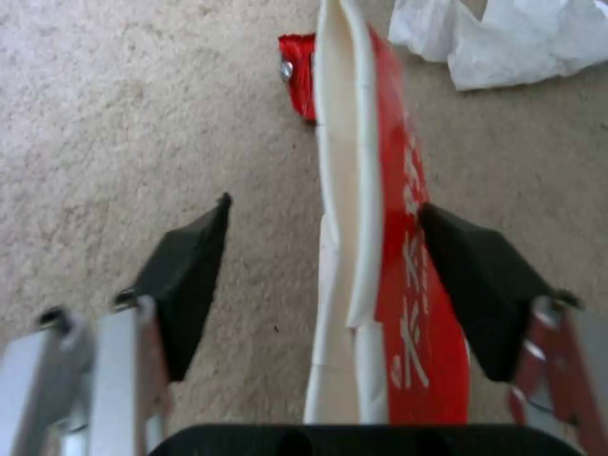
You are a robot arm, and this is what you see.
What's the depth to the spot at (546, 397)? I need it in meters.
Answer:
About 0.082 meters from the camera.
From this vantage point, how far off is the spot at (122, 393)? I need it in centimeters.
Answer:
It's roughly 6.8 centimeters from the lens.
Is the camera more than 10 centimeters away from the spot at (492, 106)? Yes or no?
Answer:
Yes.
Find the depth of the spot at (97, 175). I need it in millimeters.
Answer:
That's 198 millimeters.
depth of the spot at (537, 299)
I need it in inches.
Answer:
The camera is 3.3 inches from the spot at (537, 299).
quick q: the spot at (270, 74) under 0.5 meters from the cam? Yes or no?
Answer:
Yes.
